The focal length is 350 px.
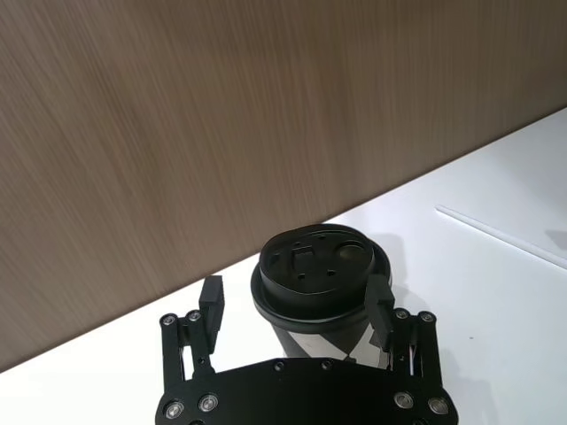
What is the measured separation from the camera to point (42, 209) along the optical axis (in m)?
0.302

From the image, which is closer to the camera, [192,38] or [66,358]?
[192,38]

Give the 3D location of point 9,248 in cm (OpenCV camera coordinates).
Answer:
(-24.2, 2.8, 30.5)

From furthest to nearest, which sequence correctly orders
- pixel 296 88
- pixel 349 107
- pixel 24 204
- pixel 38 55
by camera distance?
pixel 349 107 → pixel 296 88 → pixel 24 204 → pixel 38 55

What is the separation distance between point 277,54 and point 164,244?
22.2cm

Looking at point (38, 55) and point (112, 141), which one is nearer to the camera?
point (38, 55)

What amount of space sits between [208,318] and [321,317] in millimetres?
60

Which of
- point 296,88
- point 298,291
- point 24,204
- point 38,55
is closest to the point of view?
point 298,291

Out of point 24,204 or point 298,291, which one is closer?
point 298,291

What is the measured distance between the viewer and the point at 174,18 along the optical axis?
0.940ft

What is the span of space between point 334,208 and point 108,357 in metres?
0.298

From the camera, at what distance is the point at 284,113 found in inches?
14.12

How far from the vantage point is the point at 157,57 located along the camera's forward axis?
0.292m

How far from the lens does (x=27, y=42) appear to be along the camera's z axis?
0.253 meters

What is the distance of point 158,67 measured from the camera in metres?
0.295

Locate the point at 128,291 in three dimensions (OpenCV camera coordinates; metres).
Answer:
(-0.167, 0.080, 0.371)

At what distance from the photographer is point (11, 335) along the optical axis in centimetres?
33.8

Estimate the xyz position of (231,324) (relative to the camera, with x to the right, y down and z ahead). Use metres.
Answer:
(-0.052, 0.107, 0.348)

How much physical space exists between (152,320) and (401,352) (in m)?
0.312

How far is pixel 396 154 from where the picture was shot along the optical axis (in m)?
0.450

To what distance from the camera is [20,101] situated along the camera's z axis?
26.5 cm

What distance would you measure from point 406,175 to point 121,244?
1.185 feet

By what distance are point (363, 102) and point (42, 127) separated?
1.025 feet
